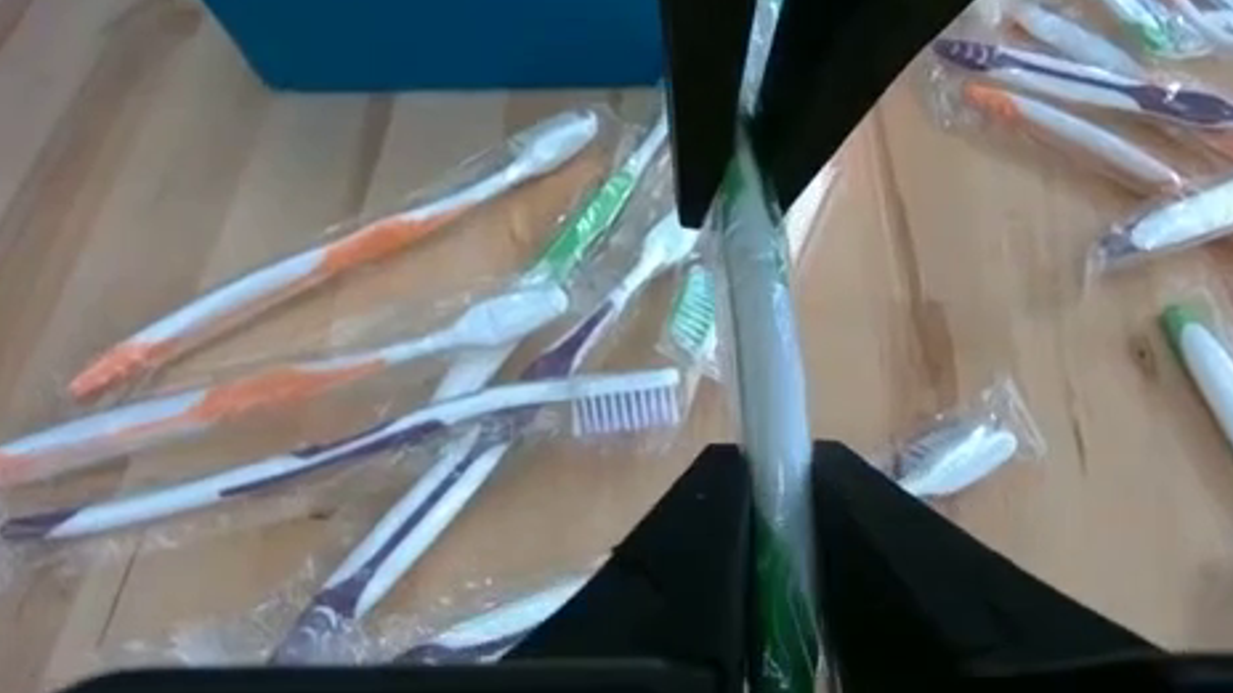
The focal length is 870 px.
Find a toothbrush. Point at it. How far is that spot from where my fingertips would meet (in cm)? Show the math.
Where the fingertips would meet: pixel (791, 487), depth ≈ 10.9 cm
Toothbrush: pixel (546, 147), depth ≈ 30.9 cm
Forward = object depth − fingertip depth = 30.9 − 10.9 = 20.0 cm
Right of the fingertips ≈ -6.8 cm
Down from the fingertips ≈ -8.7 cm
Straight-line distance = √(forward² + right² + down²) = √(20.0² + (-6.8)² + (-8.7)²) = 22.8 cm
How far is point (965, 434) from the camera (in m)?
0.24
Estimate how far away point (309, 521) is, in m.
0.23
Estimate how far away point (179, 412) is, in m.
0.25
